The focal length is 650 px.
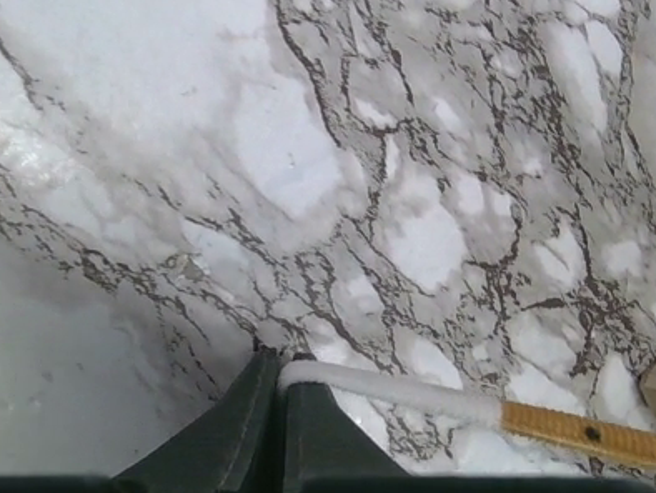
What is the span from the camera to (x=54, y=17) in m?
0.132

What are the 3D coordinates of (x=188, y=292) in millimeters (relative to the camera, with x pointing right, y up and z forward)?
(-31, -10, 144)

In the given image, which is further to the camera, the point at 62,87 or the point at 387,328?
the point at 387,328

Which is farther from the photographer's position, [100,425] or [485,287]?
[485,287]

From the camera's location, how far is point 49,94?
0.433ft

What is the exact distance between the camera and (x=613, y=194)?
0.639 ft

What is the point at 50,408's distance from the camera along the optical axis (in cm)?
13.3

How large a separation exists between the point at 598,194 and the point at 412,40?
0.073m

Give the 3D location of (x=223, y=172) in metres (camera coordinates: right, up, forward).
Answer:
(-0.023, 0.016, 0.147)

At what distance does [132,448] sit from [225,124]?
7.5 centimetres

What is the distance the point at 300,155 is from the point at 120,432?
0.074 meters

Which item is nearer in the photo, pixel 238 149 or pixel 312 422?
pixel 312 422

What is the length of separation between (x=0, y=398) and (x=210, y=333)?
1.77 inches

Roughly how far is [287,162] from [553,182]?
80 millimetres

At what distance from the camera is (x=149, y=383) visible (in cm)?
14.1

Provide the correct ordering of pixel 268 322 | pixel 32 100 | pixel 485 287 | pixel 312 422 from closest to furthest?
pixel 312 422 < pixel 32 100 < pixel 268 322 < pixel 485 287

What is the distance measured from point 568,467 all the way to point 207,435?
13.7 centimetres

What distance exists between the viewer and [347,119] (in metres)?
0.159

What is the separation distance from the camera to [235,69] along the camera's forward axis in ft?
0.485

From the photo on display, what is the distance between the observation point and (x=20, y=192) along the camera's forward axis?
130 mm

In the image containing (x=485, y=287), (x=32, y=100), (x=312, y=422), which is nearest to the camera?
(x=312, y=422)

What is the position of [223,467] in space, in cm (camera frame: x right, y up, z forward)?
(-1.3, -2.8, 8.1)

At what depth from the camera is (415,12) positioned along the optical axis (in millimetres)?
166
